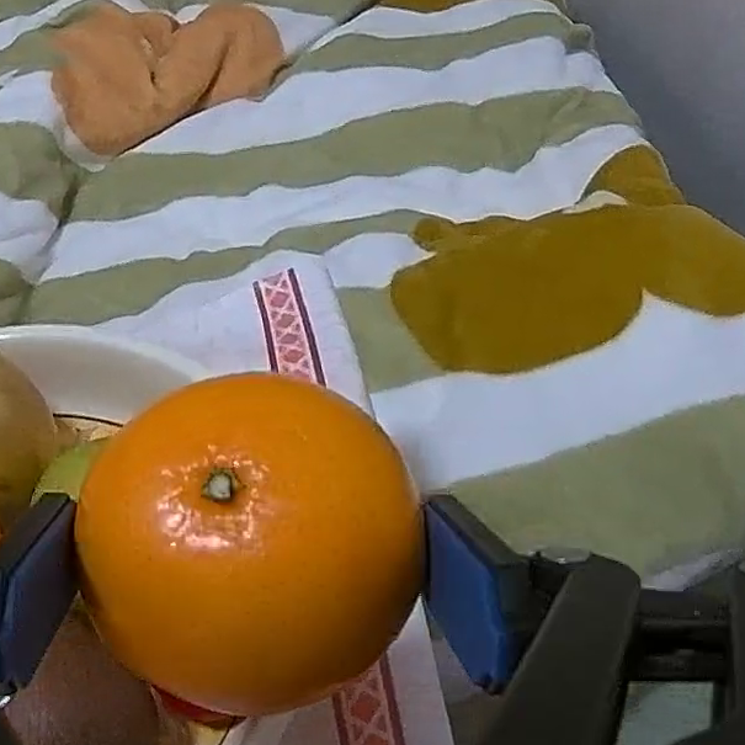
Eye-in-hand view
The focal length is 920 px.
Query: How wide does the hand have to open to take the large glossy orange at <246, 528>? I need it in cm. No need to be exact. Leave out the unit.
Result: 5
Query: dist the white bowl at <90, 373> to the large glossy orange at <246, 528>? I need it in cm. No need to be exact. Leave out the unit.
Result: 20
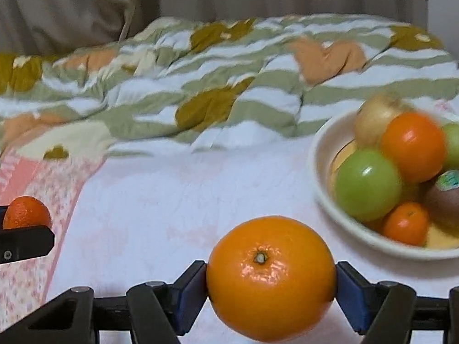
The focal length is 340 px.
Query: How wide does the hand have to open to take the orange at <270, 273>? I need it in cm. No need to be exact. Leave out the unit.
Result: 5
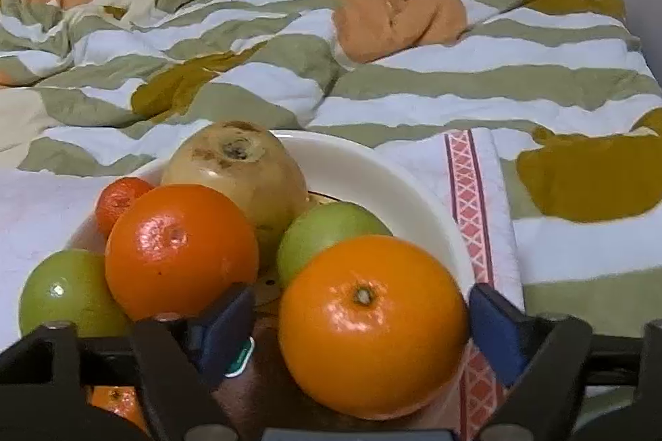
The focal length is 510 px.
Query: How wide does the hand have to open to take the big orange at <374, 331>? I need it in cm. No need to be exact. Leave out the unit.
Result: 5
